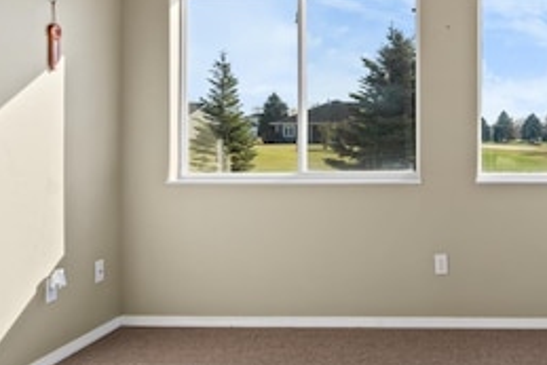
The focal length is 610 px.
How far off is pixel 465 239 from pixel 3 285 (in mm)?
2363

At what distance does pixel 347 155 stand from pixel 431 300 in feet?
3.45

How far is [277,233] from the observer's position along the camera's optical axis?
3.89 meters

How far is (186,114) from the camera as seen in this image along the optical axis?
4.16 meters

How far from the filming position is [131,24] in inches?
160

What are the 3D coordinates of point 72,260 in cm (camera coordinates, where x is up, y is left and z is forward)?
(-41, 102, 374)

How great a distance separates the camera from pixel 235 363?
3365mm

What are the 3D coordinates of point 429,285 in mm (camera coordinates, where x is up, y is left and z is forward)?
(-633, -960, 3635)

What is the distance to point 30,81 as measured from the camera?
132 inches

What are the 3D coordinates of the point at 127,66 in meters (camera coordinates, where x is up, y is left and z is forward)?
(0.74, 0.85, 4.09)

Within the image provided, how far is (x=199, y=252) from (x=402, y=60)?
1.74 m

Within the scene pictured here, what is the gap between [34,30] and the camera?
337cm

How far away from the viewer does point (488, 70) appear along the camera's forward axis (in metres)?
3.55

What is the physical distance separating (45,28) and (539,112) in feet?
9.10

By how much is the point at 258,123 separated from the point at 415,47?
1119 mm

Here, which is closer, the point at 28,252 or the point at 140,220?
the point at 28,252

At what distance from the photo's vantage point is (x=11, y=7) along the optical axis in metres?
3.21

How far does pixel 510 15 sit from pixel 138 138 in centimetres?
245

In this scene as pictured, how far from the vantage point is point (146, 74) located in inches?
160

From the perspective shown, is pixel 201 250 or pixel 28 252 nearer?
pixel 28 252
